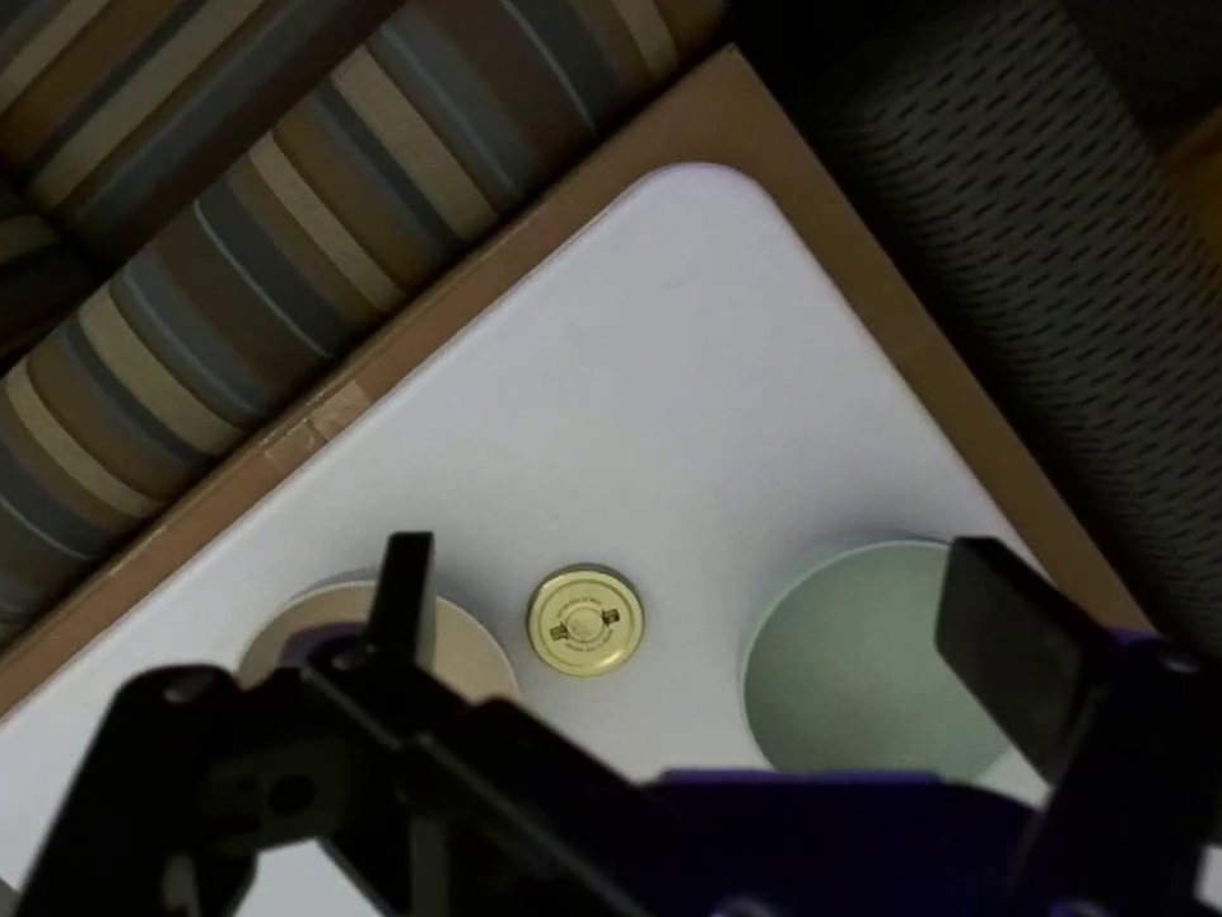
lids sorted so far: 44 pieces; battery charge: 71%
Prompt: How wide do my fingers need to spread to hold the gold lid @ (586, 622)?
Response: ~0.067 metres

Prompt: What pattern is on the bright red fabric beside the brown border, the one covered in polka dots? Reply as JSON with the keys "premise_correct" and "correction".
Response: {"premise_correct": false, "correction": "The fabric is not bright red with polka dots; it has stripes in brown, cream and blue-grey."}

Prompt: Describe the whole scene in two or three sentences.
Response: A white surface with a brown border holds a round gold lid between a pale green bowl-like container and a beige one. Striped fabric in brown, cream and blue-grey lies along one side, and dark textured material lies along the other. Dark parts of a gripper cover the lower part of the view.

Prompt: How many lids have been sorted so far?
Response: So far, 44 pieces have been sorted.

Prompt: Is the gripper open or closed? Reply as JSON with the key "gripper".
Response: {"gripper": "open"}

